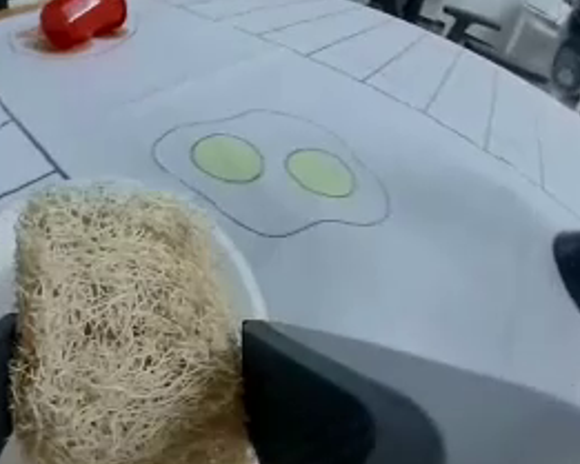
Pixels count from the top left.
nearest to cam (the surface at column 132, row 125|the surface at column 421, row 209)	the surface at column 132, row 125
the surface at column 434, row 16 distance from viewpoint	3836mm
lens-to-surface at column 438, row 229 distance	234mm
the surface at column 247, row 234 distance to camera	182mm
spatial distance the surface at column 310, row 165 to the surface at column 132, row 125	126mm
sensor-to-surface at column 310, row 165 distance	235mm
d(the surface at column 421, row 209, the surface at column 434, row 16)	4716mm
